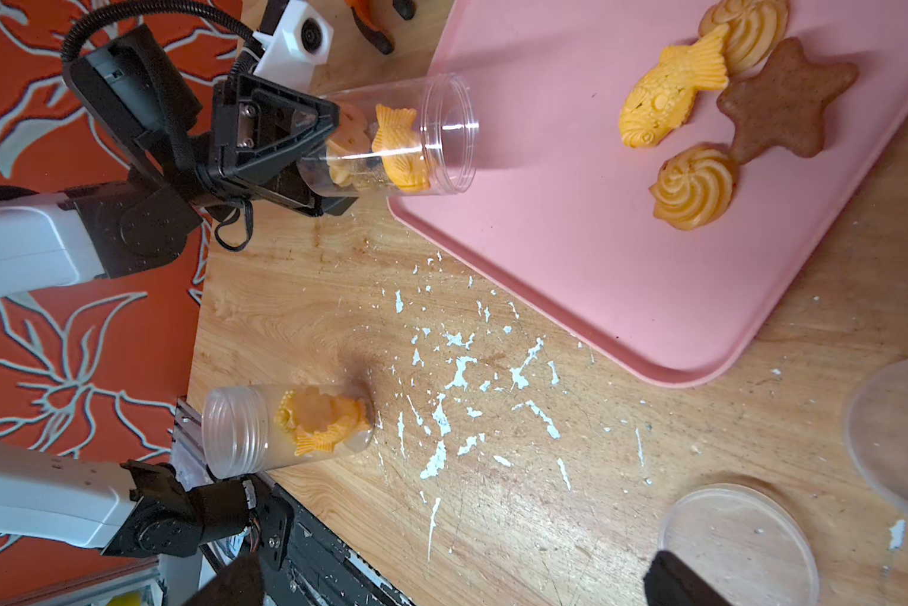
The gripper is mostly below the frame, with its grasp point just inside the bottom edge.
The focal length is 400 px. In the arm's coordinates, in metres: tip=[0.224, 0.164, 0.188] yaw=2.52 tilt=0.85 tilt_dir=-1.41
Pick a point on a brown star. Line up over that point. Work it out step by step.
Brown star: at (783, 105)
Spot straight below the gripper: (646, 469)
Gap right in the picture ≈ 0.070 m
Gap up in the picture ≈ 0.166 m
Picture right, in the arm's axes = (cos(yaw), sin(yaw)) = (cos(2.52), sin(2.52)) = (-0.813, 0.582)
Picture up, in the arm's axes = (-sin(yaw), cos(yaw)) = (-0.582, -0.813)
Move = gap right · picture right + gap up · picture up = 0.070 · (-0.813, 0.582) + 0.166 · (-0.582, -0.813) = (-0.154, -0.094) m
Goal = tip + move = (0.224, 0.164) + (-0.154, -0.094) = (0.070, 0.070) m
Length of the move = √((-0.154)² + (-0.094)²) = 0.180 m
Lined up before moving (within 0.02 m)? 0.180 ≥ 0.02, so no
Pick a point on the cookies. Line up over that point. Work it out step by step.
Cookies: at (397, 146)
Spot straight below the gripper: (646, 469)
Gap right in the picture ≈ -0.132 m
Gap up in the picture ≈ 0.195 m
Picture right, in the arm's axes = (cos(yaw), sin(yaw)) = (cos(2.52), sin(2.52)) = (-0.813, 0.582)
Picture up, in the arm's axes = (-sin(yaw), cos(yaw)) = (-0.582, -0.813)
Move = gap right · picture right + gap up · picture up = -0.132 · (-0.813, 0.582) + 0.195 · (-0.582, -0.813) = (-0.006, -0.235) m
Goal = tip + move = (0.224, 0.164) + (-0.006, -0.235) = (0.218, -0.071) m
Length of the move = √((-0.006)² + (-0.235)²) = 0.235 m
Lined up before moving (within 0.02 m)? 0.235 ≥ 0.02, so no
